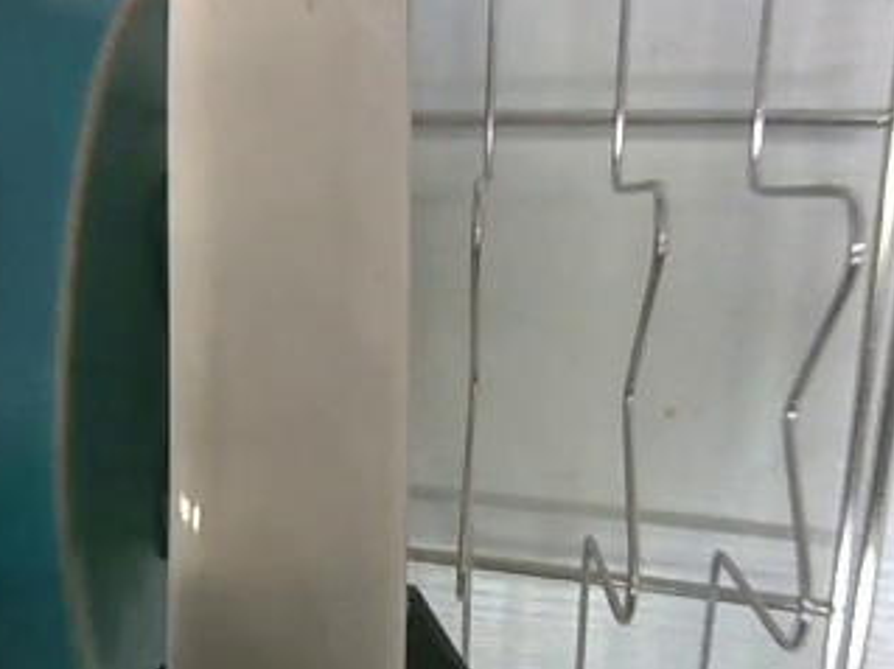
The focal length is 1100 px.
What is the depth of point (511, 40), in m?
0.263
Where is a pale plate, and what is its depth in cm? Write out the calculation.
Location: (284, 216)
Opposite edges: (173, 466), (405, 468)
Size in the image = √((405 - 173)² + (468 - 466)²) = 232 px
True size ≈ 1.5 cm
Depth = focal length × true size / size in the image = 1100 × 1.5 / 232 = 7.1 cm
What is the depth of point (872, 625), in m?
0.264
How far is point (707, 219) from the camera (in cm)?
25.7
